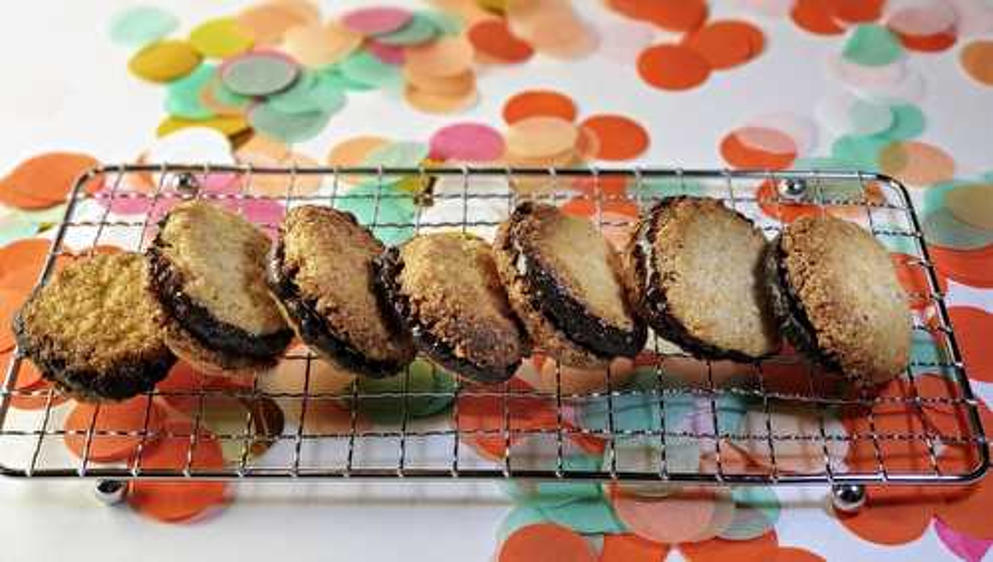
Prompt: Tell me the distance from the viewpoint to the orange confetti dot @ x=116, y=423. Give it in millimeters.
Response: 455

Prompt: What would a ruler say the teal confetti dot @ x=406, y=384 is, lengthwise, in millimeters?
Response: 29

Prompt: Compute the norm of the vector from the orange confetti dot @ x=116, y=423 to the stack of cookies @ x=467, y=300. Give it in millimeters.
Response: 114

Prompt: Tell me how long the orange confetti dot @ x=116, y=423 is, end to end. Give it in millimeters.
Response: 29

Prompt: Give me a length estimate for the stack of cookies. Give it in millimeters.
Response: 246

